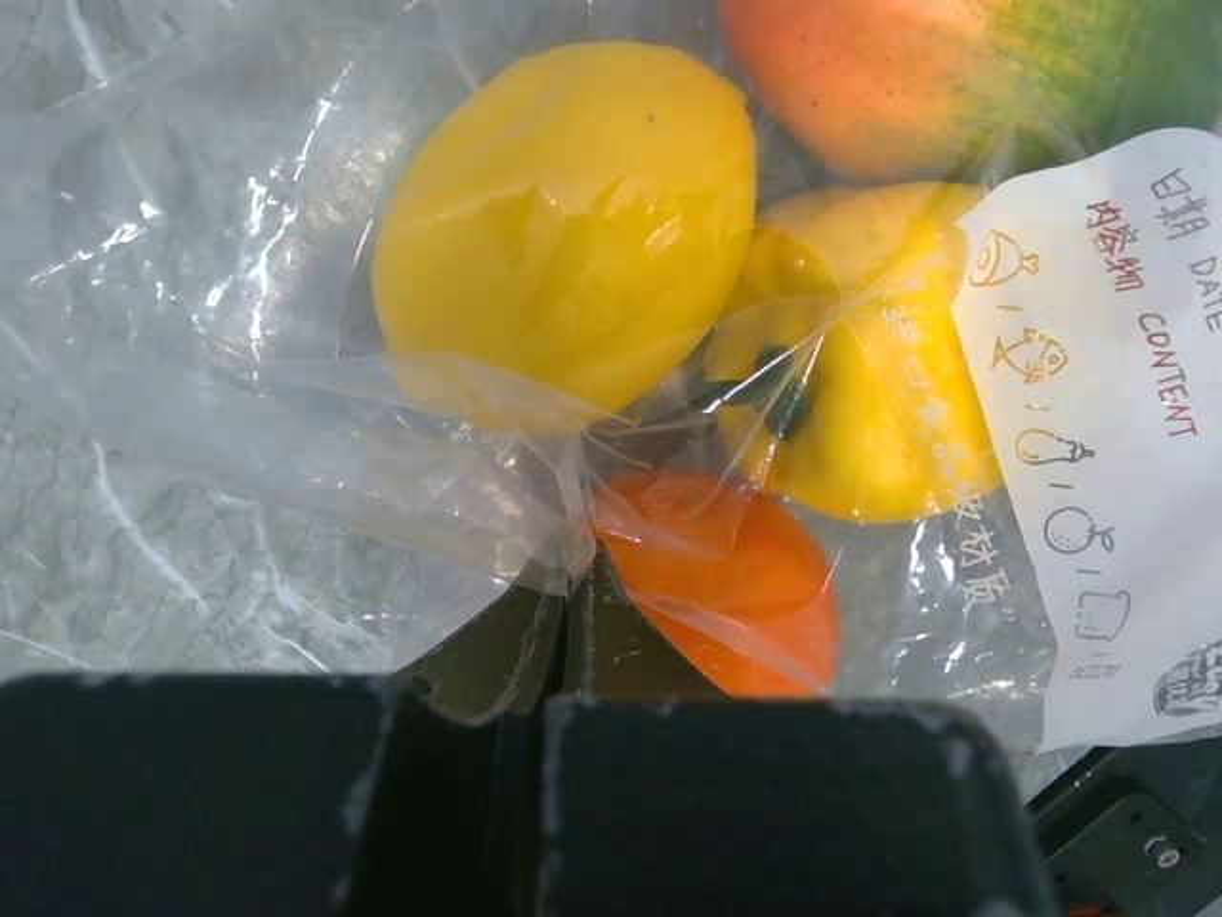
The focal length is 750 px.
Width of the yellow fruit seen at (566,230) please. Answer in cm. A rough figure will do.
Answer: 6 cm
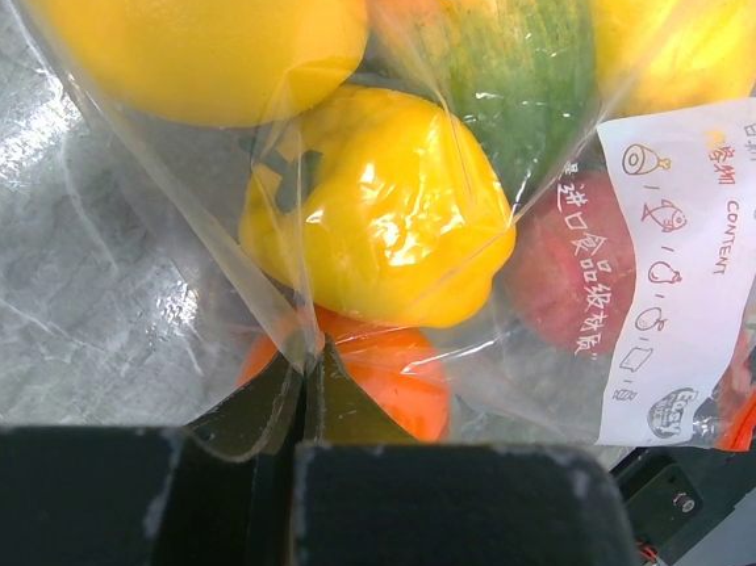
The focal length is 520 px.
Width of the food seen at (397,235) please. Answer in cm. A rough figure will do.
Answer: 7 cm
